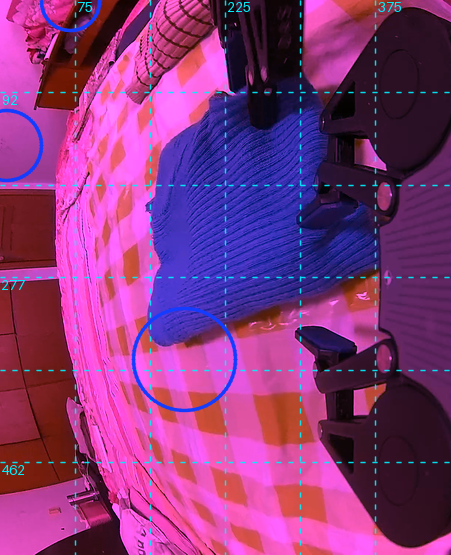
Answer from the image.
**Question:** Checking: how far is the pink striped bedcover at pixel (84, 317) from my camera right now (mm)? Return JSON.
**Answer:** {"estimate_mm": 738}

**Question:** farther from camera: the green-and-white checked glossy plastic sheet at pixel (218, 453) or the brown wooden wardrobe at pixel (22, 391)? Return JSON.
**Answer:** {"estimate": "brown wooden wardrobe"}

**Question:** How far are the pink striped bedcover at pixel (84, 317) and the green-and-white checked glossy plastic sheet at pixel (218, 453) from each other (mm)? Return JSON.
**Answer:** {"estimate_mm": 611}

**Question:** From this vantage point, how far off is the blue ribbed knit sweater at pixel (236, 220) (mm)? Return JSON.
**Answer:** {"estimate_mm": 185}

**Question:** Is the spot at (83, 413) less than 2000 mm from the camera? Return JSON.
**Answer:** {"estimate": true}

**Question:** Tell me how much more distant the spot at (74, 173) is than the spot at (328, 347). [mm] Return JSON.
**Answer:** {"estimate_mm": 716}

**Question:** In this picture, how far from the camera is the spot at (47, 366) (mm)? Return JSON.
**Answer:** {"estimate_mm": 1750}

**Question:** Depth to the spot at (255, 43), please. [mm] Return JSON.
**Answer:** {"estimate_mm": 99}

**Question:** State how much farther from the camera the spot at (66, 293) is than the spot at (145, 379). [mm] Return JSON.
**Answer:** {"estimate_mm": 563}

